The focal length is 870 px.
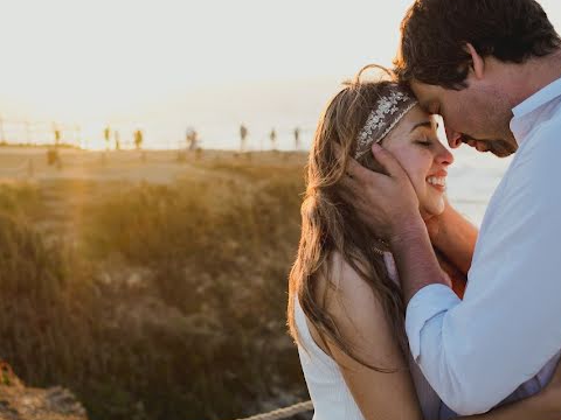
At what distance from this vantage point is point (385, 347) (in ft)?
7.58

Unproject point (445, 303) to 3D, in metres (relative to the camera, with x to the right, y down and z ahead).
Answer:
(0.40, 0.23, 2.15)

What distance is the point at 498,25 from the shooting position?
7.36 feet

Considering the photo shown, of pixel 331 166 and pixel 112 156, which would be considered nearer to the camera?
pixel 331 166

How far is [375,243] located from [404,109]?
392 millimetres

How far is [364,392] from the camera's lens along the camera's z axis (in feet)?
7.75

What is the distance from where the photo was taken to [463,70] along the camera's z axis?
2.36 metres

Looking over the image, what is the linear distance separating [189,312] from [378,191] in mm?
19917

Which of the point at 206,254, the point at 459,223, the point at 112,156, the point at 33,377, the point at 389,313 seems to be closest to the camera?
the point at 389,313

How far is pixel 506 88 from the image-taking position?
2292mm

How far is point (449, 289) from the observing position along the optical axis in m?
2.22

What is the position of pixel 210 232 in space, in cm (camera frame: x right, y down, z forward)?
(-207, 68, 2582)

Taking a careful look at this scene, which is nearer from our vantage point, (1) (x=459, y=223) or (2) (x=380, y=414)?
(2) (x=380, y=414)

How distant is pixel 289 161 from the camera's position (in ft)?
150

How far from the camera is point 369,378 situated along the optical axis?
2.34 m

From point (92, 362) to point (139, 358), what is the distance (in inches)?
77.9

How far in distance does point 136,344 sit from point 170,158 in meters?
22.1

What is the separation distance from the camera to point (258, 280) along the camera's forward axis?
25.0 m

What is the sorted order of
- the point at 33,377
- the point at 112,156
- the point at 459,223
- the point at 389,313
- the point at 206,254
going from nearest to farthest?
the point at 389,313
the point at 459,223
the point at 33,377
the point at 206,254
the point at 112,156

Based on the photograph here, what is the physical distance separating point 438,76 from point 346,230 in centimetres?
48

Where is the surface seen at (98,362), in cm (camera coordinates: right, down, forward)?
(-363, 305, 1704)

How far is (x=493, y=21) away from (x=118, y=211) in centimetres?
2230

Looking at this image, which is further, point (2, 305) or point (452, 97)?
point (2, 305)
